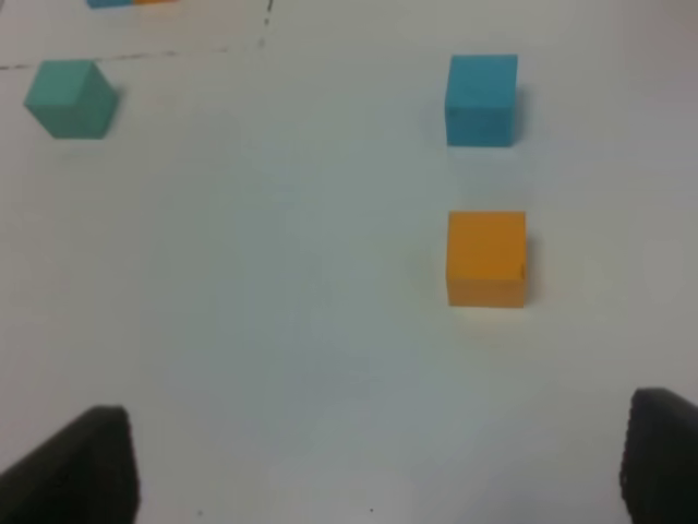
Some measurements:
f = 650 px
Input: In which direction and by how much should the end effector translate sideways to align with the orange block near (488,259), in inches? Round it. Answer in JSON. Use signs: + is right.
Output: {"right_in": 3}
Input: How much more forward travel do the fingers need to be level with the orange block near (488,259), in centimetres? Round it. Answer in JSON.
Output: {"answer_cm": 20}
